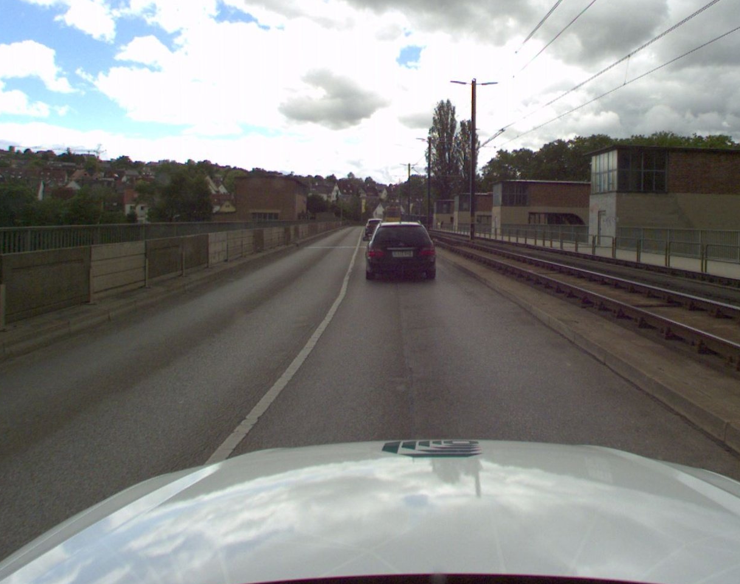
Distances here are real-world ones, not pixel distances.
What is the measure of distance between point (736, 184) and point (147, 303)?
102 feet

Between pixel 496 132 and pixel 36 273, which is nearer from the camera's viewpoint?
pixel 36 273

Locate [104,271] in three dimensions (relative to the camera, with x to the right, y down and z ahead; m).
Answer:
(-4.35, -0.38, 10.24)

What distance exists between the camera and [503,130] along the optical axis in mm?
33714

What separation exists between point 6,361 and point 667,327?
7.58 metres

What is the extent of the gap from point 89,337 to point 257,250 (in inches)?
594

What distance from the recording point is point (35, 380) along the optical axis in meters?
6.38

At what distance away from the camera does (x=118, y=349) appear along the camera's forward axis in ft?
25.1

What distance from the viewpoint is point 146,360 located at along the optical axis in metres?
7.01

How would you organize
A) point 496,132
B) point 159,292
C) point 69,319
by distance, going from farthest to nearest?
point 496,132 > point 159,292 > point 69,319

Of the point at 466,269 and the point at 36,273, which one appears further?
the point at 466,269

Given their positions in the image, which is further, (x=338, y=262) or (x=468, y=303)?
(x=338, y=262)

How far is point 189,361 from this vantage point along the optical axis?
6900mm

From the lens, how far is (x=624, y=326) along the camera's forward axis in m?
7.86

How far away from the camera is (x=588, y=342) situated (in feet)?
21.4

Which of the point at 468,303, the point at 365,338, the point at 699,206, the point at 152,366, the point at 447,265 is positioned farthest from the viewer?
the point at 699,206

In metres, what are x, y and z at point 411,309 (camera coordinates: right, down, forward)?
(0.74, 0.27, 9.98)

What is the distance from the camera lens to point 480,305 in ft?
33.6

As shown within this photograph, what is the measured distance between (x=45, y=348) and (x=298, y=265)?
38.9 feet

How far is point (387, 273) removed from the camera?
13.9 m

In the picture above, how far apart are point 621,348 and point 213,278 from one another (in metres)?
10.8

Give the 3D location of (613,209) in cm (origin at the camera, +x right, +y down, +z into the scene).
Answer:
(1323, -432, 3046)

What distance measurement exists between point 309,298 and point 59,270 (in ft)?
14.1
